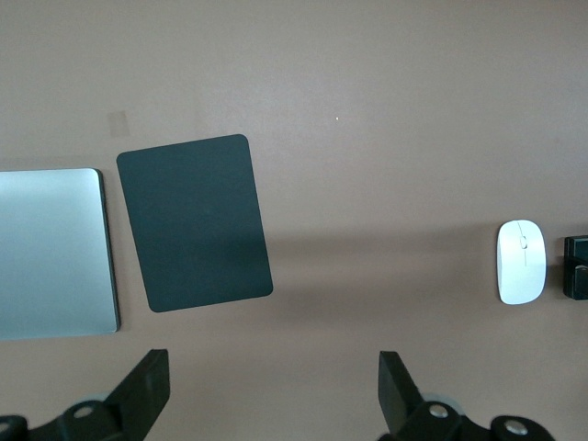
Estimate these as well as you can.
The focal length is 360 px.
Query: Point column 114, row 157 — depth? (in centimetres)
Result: 43.4 cm
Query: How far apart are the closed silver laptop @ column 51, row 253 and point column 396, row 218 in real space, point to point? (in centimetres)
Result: 43.3 cm
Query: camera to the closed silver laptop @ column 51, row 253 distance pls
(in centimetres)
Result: 43.6 cm
